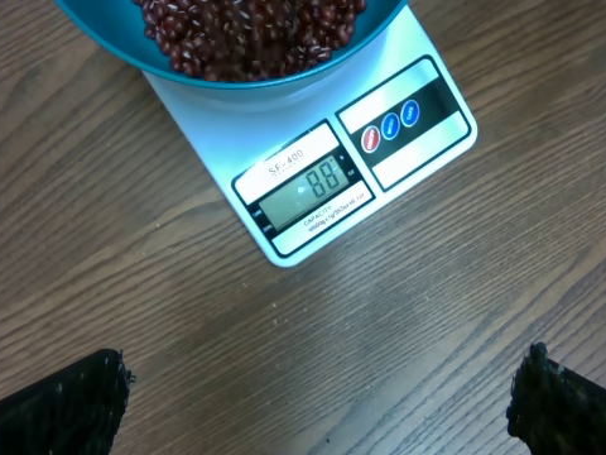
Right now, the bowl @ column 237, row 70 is 17.0 centimetres from the gripper tips.
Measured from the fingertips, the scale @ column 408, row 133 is 18.5 centimetres away.
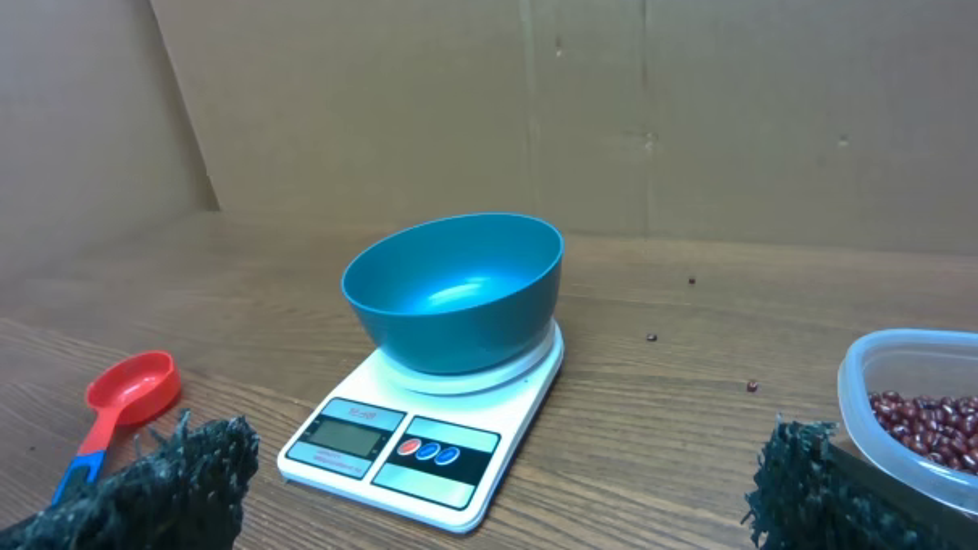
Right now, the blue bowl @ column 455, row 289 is 38.0 centimetres from the gripper tips.
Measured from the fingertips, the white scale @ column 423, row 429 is 27.5 centimetres away.
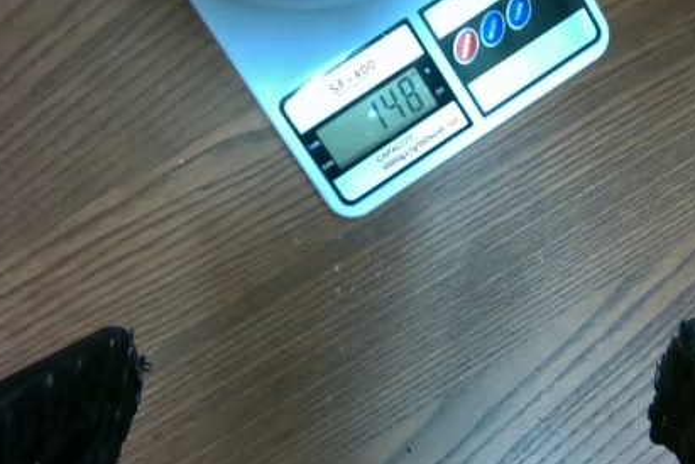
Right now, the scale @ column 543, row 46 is 19.0 centimetres from the gripper tips.
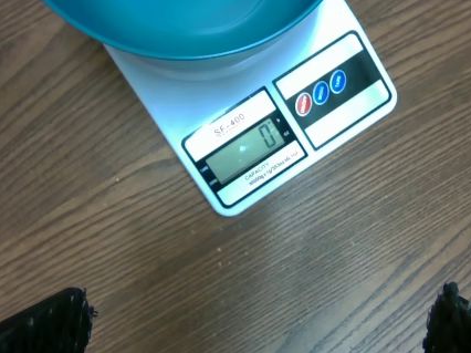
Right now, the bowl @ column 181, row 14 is 20.3 centimetres from the gripper tips.
